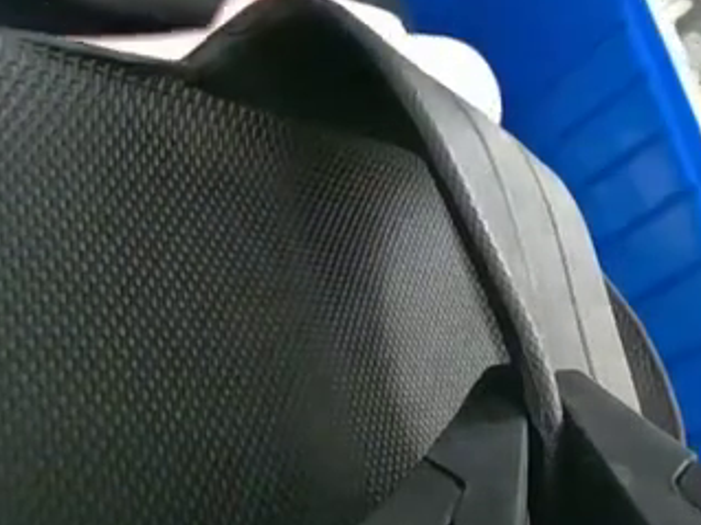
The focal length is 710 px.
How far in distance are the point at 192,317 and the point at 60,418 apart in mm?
25

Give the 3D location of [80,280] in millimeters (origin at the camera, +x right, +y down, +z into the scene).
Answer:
(-41, 3, 121)

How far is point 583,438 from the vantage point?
0.08m

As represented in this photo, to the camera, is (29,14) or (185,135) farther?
(29,14)

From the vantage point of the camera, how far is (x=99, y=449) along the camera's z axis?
0.12m

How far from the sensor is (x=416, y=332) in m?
0.15

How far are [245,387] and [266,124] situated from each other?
0.165ft

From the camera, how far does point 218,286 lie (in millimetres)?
131

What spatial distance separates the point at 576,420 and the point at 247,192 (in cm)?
7.9

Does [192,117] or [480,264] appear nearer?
[480,264]

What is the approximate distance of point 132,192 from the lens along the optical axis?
0.13 m

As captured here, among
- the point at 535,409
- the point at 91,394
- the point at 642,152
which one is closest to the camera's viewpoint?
the point at 535,409

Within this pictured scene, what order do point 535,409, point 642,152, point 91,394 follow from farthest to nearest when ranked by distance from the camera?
point 642,152 > point 91,394 > point 535,409

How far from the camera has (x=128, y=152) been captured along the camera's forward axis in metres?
0.13

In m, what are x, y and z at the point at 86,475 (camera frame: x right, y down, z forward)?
(-0.038, 0.032, 0.115)

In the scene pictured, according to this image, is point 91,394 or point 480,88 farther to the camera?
point 480,88

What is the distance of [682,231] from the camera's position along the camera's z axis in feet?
0.96

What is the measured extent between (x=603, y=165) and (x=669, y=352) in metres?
0.10

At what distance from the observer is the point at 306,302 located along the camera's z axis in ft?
0.45

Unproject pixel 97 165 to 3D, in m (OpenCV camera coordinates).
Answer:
(-0.041, -0.016, 0.127)

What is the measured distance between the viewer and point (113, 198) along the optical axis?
0.13 metres

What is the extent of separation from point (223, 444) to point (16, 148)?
57 millimetres
